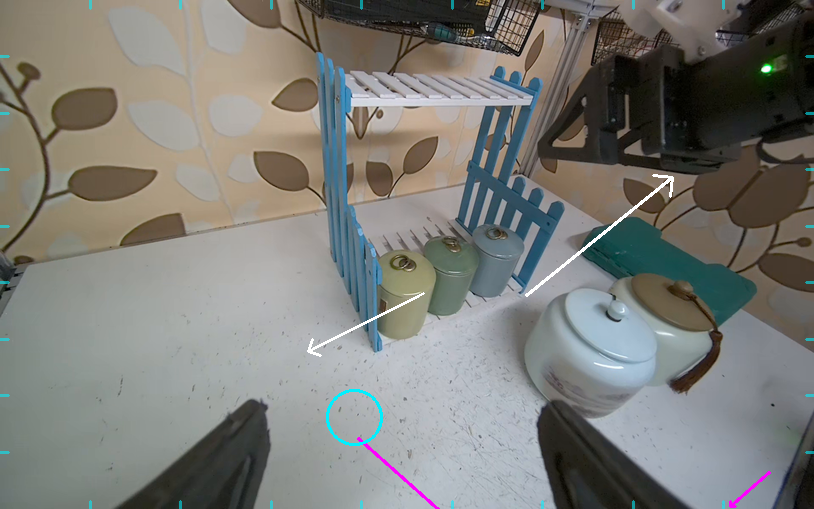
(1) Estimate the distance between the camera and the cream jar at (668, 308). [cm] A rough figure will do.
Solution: 37
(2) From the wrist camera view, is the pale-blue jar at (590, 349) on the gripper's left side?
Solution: no
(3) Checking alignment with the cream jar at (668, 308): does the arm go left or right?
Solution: right
